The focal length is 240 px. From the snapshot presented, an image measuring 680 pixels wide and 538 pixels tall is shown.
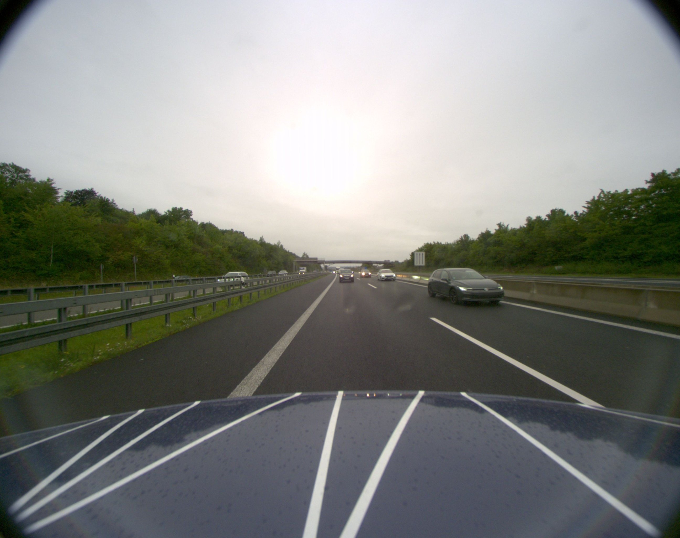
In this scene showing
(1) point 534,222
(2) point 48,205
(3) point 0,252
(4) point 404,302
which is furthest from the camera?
(1) point 534,222

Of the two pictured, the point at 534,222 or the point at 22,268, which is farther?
the point at 534,222

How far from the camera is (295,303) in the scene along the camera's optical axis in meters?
12.1

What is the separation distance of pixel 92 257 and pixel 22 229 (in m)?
9.01

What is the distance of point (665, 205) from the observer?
88.9ft

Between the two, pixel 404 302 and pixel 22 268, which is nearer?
pixel 404 302

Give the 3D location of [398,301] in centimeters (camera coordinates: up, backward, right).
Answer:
(-148, -1170, 281)

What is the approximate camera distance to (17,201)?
32.0 meters

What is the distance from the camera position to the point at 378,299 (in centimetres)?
1277

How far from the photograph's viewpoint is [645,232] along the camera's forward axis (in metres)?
28.1

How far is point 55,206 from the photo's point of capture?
33.2 m

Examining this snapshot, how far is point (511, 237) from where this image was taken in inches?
1826

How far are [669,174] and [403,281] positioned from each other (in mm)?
32709

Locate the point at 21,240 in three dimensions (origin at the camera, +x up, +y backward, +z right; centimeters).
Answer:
(381, -2933, -3924)

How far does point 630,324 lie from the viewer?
6.19 m

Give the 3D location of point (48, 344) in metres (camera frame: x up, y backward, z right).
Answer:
(-1.23, -4.03, -4.95)

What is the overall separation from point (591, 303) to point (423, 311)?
193 inches

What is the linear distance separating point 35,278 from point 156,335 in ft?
126

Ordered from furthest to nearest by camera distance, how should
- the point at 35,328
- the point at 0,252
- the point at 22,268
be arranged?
the point at 22,268
the point at 0,252
the point at 35,328

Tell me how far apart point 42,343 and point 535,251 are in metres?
56.2

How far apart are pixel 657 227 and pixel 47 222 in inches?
2821

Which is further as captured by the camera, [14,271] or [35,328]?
[14,271]

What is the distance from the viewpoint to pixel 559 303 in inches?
327
